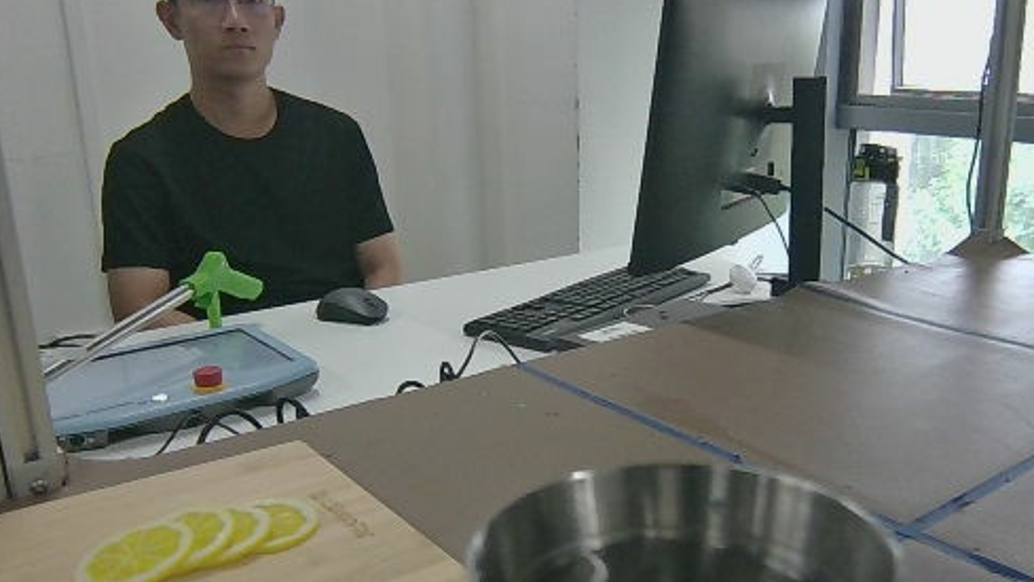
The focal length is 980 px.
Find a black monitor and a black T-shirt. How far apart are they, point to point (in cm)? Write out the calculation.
Black monitor: pixel (736, 28), depth ~ 108.0 cm
Black T-shirt: pixel (286, 202), depth ~ 170.6 cm
Offset in the image plane ~ 69.8 cm
Depth offset = 170.6 - 108.0 = 62.6 cm
Total distance = sqrt(offset in the image plane**2 + depth offset**2) = sqrt(69.8**2 + 62.6**2) = 93.8 cm
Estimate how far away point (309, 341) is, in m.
1.280
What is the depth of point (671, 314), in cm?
116.7
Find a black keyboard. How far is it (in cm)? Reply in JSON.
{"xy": [540, 324], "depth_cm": 129.1}
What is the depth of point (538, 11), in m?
2.435
